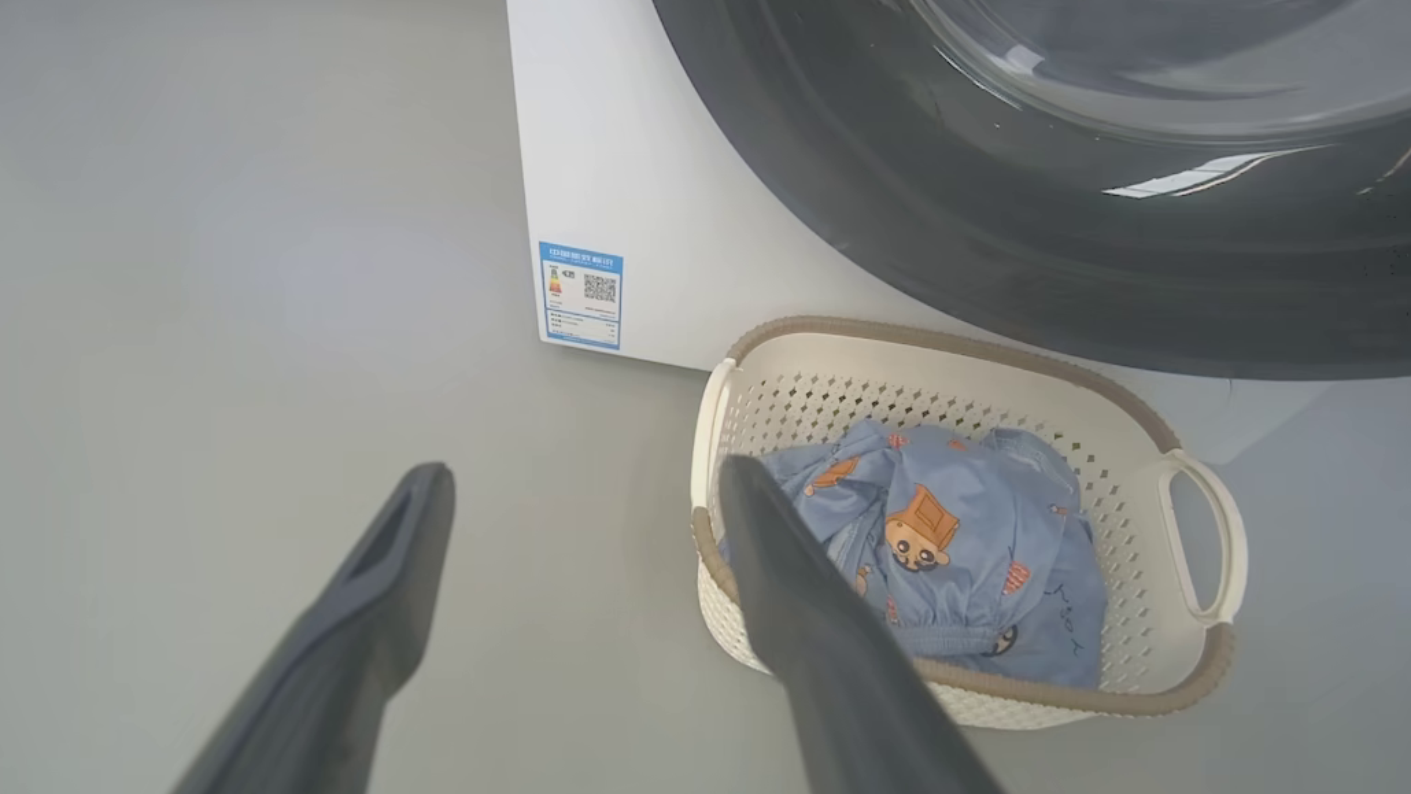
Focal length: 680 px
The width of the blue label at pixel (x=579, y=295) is 6 centimetres.
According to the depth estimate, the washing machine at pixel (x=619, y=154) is 43 centimetres from the camera.
